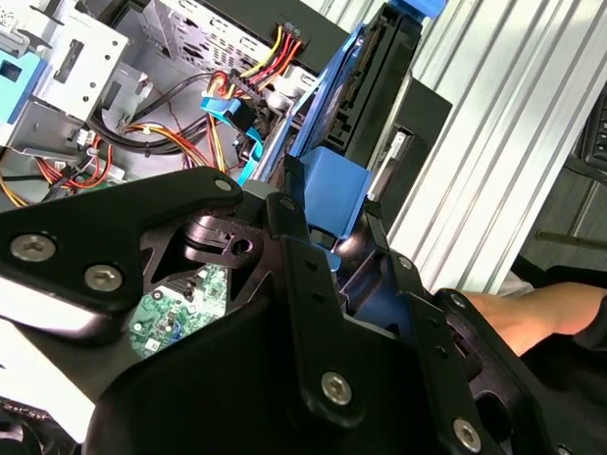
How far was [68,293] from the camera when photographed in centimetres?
6.0

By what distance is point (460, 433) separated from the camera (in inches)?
2.71

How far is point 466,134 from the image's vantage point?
0.49 metres

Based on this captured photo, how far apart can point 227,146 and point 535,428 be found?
384mm

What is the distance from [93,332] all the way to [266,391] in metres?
0.03

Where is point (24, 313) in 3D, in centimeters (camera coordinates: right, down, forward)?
(-4.5, 1.4, 6.1)

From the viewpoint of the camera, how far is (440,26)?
0.47 metres

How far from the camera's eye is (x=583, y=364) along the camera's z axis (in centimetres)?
56.1

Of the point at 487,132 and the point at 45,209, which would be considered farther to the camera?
the point at 487,132

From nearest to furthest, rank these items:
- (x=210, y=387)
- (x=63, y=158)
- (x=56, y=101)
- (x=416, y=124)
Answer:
(x=210, y=387) < (x=56, y=101) < (x=416, y=124) < (x=63, y=158)

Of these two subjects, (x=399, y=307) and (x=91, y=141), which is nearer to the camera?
(x=399, y=307)

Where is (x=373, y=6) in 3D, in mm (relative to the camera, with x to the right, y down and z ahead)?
(81, -256, 444)

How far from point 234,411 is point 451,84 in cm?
50.5

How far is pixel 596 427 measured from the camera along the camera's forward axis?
517mm

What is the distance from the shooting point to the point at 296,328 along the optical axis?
0.07 metres

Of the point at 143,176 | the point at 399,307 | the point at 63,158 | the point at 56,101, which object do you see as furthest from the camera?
the point at 143,176

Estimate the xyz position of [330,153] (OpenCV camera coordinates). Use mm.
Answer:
(10, -28, 146)

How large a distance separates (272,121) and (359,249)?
0.896 ft

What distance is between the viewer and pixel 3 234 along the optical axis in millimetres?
63

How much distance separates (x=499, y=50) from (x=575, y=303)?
0.36 m

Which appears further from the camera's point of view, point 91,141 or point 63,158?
point 91,141

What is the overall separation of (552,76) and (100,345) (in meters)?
0.61

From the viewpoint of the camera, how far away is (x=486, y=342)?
106mm
